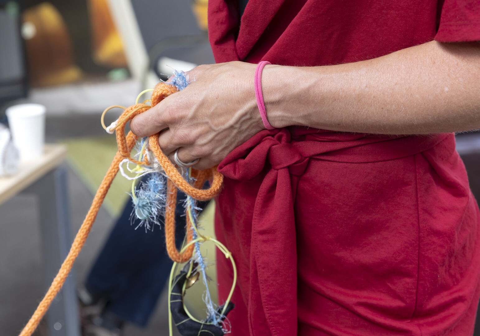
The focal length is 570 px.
[request] From where this photo was taken, how far away is the light blue frayed thread located at (202, 262)? No need to be exact. Reply in plain English.
[reply] Close to 65 cm.
[request] From where this photo was taken, how far away is the white paper cup located at (28, 129)? No need to be exact. Reply in plain English.
[reply] Close to 99 cm.
[request] From where this photo was taken, how far away is the blue fuzzy yarn located at (150, 201)? No need to be exact. Reply in plain English.
[reply] Close to 63 cm.
[request] From where this photo was taken, how far away is the fabric knot located at (287, 158)? No need to be exact. Reply in plain English.
[reply] Close to 58 cm.
